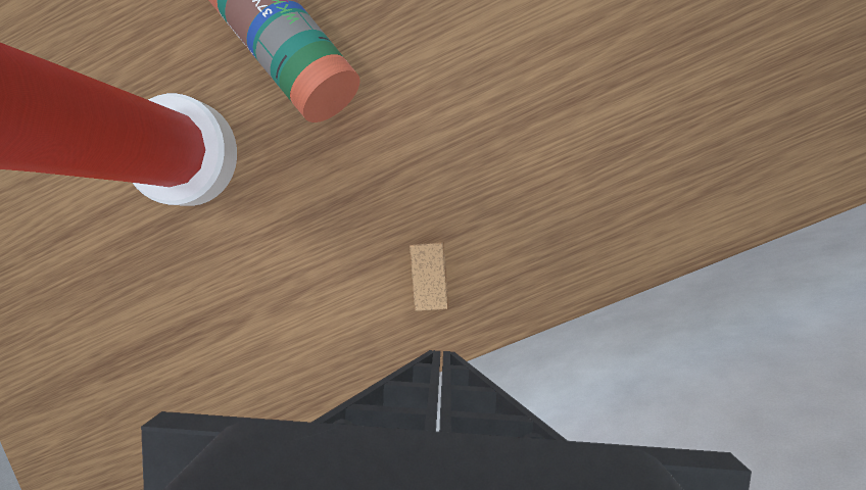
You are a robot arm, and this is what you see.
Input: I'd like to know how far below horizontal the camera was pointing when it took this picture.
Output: 84°
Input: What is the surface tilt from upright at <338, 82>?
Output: 0°
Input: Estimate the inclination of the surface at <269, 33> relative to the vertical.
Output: 81°
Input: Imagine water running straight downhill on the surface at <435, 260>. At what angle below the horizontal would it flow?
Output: 0°
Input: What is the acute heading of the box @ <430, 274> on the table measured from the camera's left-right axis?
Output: 86°
